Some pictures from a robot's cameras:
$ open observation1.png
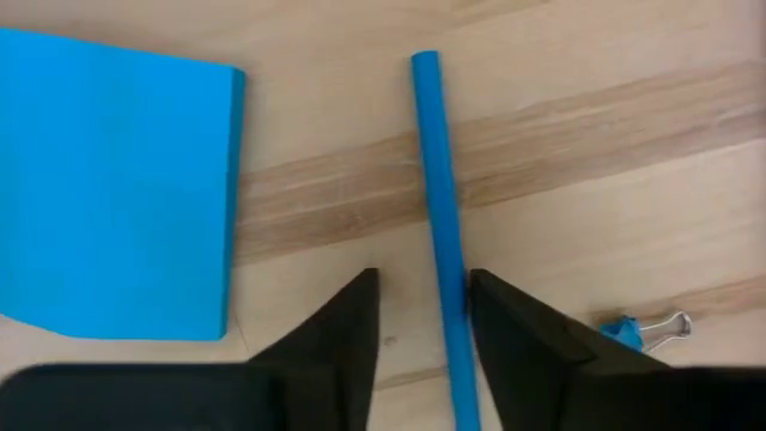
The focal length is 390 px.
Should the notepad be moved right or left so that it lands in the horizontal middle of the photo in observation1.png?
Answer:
right
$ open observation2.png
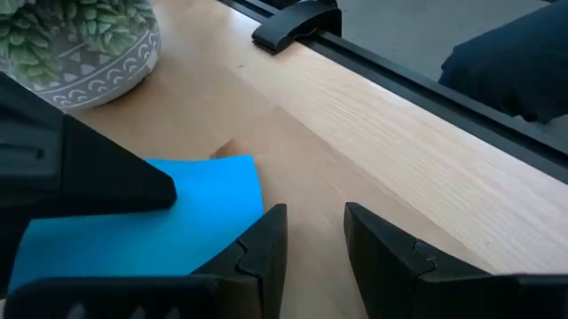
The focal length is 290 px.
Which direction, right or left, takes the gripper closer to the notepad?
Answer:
left
